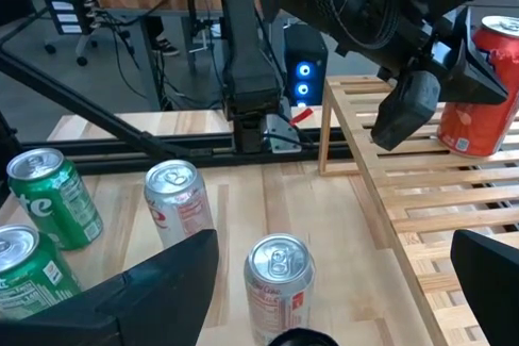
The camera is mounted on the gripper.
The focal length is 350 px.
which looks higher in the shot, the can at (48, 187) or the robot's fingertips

the can at (48, 187)

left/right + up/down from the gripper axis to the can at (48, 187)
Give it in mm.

left by 298 mm, down by 74 mm

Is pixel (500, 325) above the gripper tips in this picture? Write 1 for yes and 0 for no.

0

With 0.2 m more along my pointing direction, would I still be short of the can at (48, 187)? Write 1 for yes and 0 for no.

1

